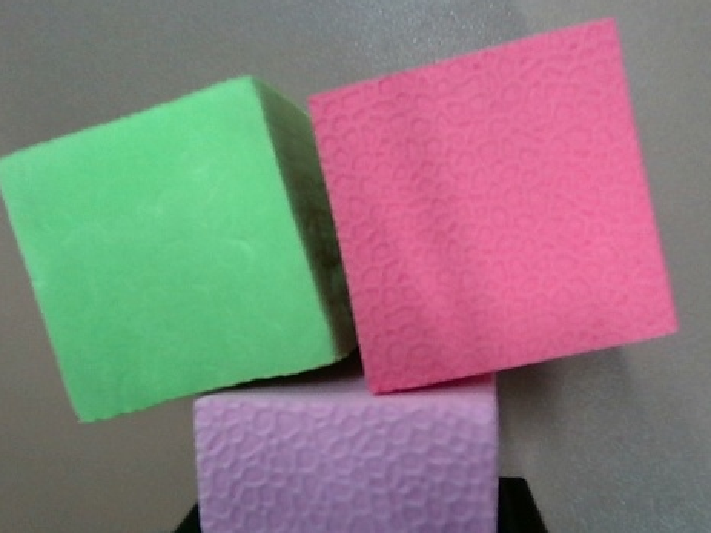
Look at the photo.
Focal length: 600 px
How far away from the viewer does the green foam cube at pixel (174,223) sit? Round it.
The depth is 0.12 m.
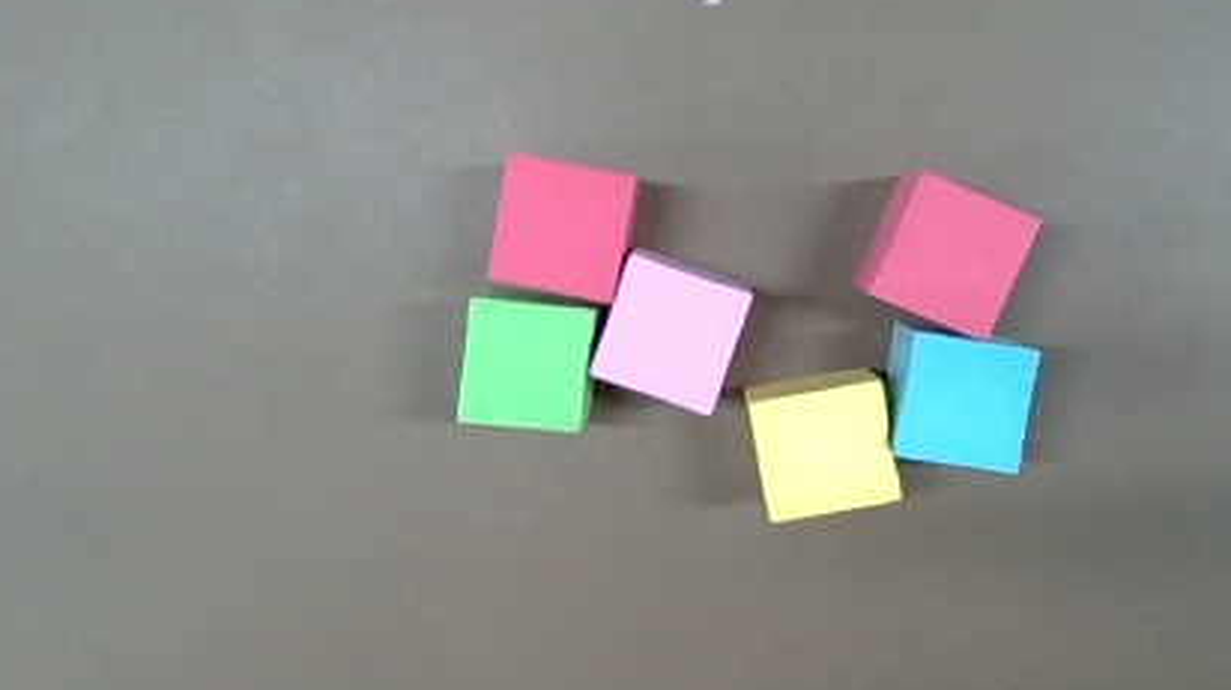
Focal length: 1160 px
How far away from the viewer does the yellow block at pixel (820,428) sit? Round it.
The depth is 0.54 m.
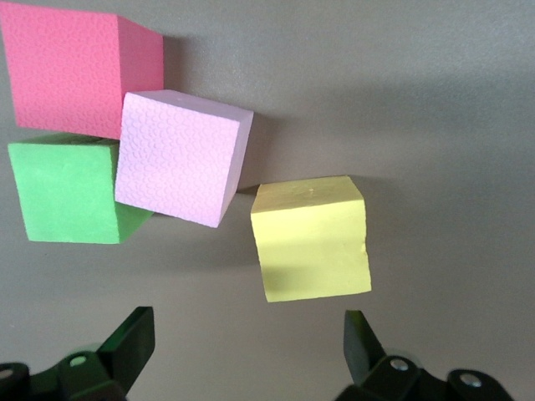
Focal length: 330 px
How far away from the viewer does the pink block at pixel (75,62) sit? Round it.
The depth is 0.16 m.
